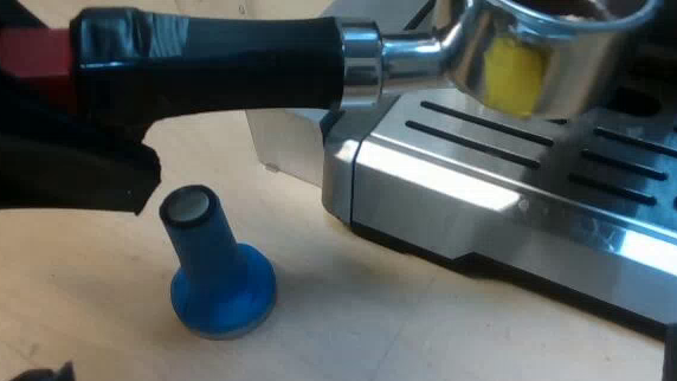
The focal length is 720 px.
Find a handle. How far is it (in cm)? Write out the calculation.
Pixel: (148, 66)
Edges: (76, 67), (343, 67)
Size in pixels = 343 - 76 = 267 px
Real size ≈ 7.1 cm
Distance from the camera = focal length × real size / size in pixels = 720 × 7.1 / 267 = 19.1 cm
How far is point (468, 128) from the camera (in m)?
0.338
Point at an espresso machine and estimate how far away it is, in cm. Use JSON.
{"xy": [595, 204], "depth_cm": 30.3}
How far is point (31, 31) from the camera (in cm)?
20.0
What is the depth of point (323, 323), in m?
0.345
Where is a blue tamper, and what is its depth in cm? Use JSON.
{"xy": [225, 281], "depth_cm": 33.1}
